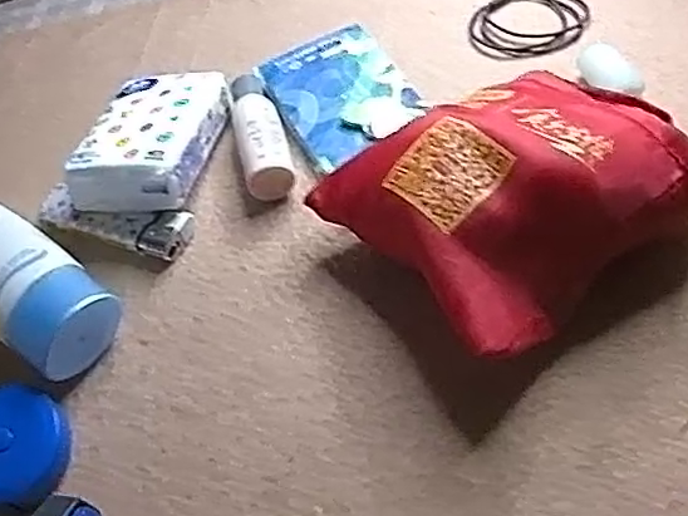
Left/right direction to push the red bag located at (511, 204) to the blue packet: left.
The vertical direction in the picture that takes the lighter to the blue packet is up.
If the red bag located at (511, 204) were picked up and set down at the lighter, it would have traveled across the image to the left.
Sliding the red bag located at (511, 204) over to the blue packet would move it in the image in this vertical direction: up.
